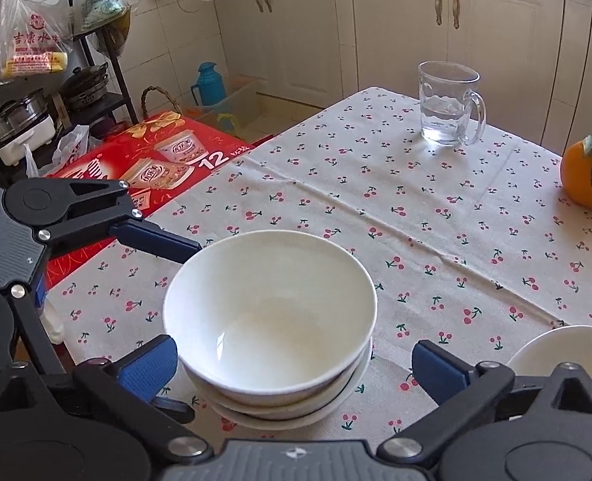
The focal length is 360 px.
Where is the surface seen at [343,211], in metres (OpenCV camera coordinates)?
(0.048, -0.029, 0.367)

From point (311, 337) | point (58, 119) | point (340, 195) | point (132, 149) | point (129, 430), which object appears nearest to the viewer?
point (129, 430)

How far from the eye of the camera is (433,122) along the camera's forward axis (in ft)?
1.406

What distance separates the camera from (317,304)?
0.652ft

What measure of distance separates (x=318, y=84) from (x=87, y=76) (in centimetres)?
97.4

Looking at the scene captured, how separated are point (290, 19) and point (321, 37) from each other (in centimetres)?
17.6

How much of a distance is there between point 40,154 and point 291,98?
1149 millimetres

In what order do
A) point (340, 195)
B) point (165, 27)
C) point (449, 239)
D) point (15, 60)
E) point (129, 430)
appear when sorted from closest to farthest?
point (129, 430) < point (449, 239) < point (340, 195) < point (15, 60) < point (165, 27)

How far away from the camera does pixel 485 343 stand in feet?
0.800

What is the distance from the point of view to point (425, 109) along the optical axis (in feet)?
1.399

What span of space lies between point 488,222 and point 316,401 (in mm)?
268

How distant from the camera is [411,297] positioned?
0.928 ft

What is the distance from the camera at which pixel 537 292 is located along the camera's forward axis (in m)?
0.267

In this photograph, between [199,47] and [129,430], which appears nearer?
[129,430]

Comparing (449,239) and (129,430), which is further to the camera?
(449,239)

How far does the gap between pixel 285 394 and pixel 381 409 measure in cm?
11.0

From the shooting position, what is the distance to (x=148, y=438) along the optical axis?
5.6 cm

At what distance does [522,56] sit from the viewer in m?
0.837

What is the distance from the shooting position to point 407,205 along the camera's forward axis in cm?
36.5

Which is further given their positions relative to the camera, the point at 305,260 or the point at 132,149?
the point at 132,149

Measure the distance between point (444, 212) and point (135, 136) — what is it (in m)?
0.556

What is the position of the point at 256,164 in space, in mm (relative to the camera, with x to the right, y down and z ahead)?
(-48, -95, 446)

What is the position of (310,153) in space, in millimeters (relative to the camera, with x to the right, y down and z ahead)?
(19, -108, 450)
